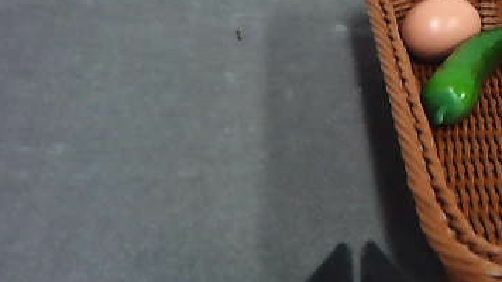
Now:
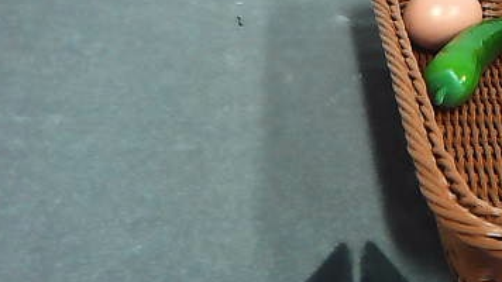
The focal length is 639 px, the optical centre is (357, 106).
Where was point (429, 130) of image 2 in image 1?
[428, 161]
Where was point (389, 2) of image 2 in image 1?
[387, 19]
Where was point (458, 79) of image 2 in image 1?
[458, 97]
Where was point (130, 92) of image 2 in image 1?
[132, 116]
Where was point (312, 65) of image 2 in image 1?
[312, 80]
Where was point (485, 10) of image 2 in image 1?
[484, 18]
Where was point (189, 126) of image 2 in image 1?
[191, 150]
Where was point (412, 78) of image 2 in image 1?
[410, 104]
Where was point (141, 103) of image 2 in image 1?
[143, 128]
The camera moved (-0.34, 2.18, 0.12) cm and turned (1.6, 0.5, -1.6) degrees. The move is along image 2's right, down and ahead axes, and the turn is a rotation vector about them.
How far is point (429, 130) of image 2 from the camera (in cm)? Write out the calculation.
Same point in image 1: (428, 161)
Lens distortion: small
Corrected for the turn = (428, 161) rotated by (-1.6, -0.5, 1.6) degrees = (421, 181)
Shift in y = 181 - 130 = 51 px
Pixels from centre = 181 - 106 = 75 px
Depth = (focal length * move down - pixels from centre * move ahead) / shift = (639 * 2.18 - 75 * 0.12) / 51 = (1393.02 - 9) / 51 = 1384.02 / 51 = 27.1 cm
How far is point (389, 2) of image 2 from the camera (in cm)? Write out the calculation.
Same point in image 1: (387, 19)
Lens distortion: small
Corrected for the turn = (387, 19) rotated by (-1.6, -0.5, 1.6) degrees = (383, 38)
Shift in y = 38 - 2 = 36 px
Pixels from centre = 38 - 106 = -68 px
Depth = (focal length * move down - pixels from centre * move ahead) / shift = (639 * 2.18 - (-68) * 0.12) / 36 = (1393.02 - (-8.16)) / 36 = 1401.18 / 36 = 38.9 cm
